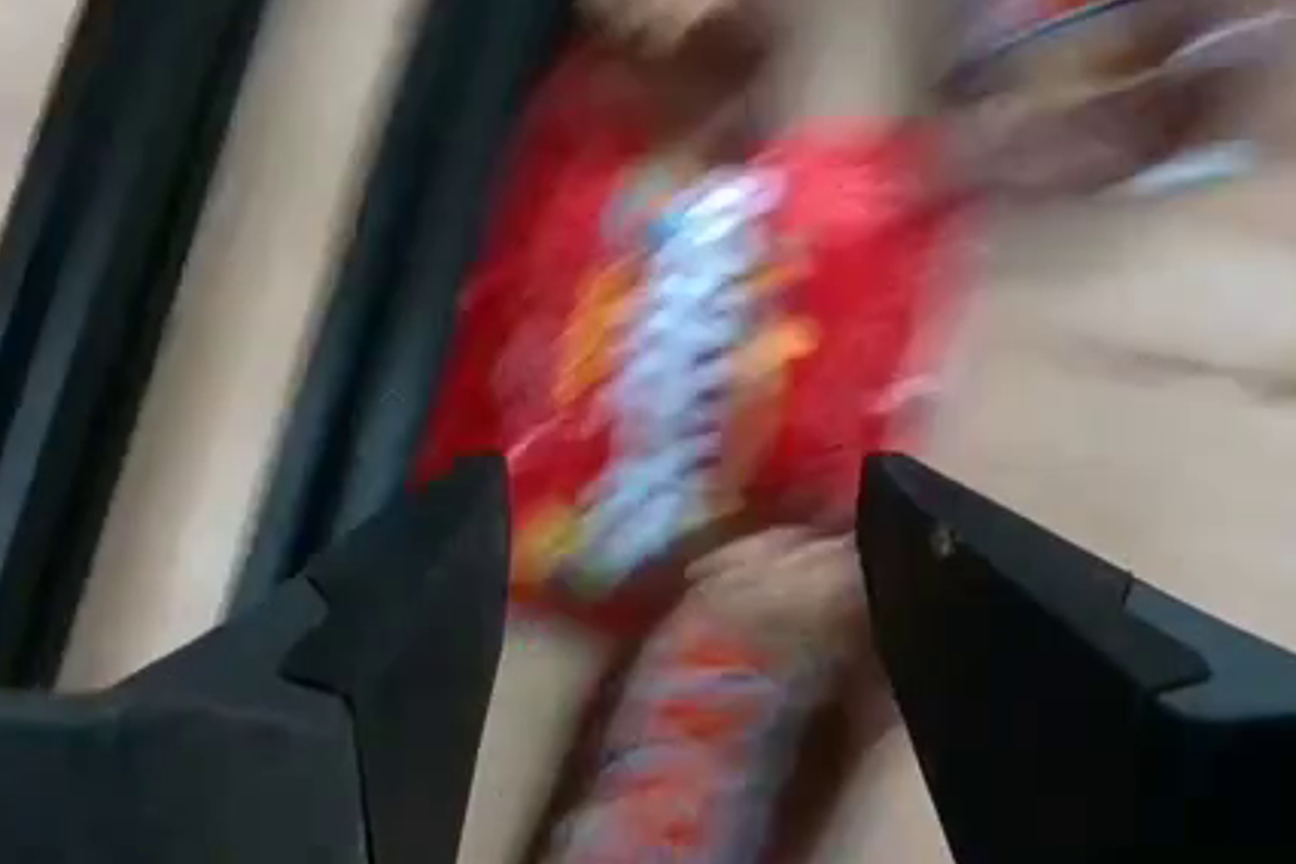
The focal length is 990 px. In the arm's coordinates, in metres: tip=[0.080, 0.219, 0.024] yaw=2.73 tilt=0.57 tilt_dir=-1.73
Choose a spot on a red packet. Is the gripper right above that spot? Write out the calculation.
Red packet: pixel (692, 369)
Where the gripper would land: (714, 509)
Gap right in the image ≈ -0.003 m
Gap up in the image ≈ 0.020 m
Image right, in the arm's axes = (cos(yaw), sin(yaw)) = (cos(2.73), sin(2.73)) = (-0.916, 0.400)
Image up, in the arm's axes = (-sin(yaw), cos(yaw)) = (-0.400, -0.916)
Move = gap right · image right + gap up · image up = -0.003 · (-0.916, 0.400) + 0.020 · (-0.400, -0.916) = (-0.005, -0.020) m
Target = tip + move = (0.080, 0.219) + (-0.005, -0.020) = (0.075, 0.199) m
Distance to move = √((-0.005)² + (-0.020)²) = 0.021 m
Lined up (within 0.02 m)? 0.021 ≥ 0.02, so no
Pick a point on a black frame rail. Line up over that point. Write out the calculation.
Black frame rail: pixel (403, 205)
Where the gripper would land: (714, 509)
Gap right in the image ≈ -0.045 m
Gap up in the image ≈ 0.046 m
Image right, in the arm's axes = (cos(yaw), sin(yaw)) = (cos(2.73), sin(2.73)) = (-0.916, 0.400)
Image up, in the arm's axes = (-sin(yaw), cos(yaw)) = (-0.400, -0.916)
Move = gap right · image right + gap up · image up = -0.045 · (-0.916, 0.400) + 0.046 · (-0.400, -0.916) = (0.023, -0.060) m
Target = tip + move = (0.080, 0.219) + (0.023, -0.060) = (0.103, 0.159) m
Distance to move = √(0.023² + (-0.060)²) = 0.064 m
Lined up before moving (within 0.02 m)? 0.064 ≥ 0.02, so no
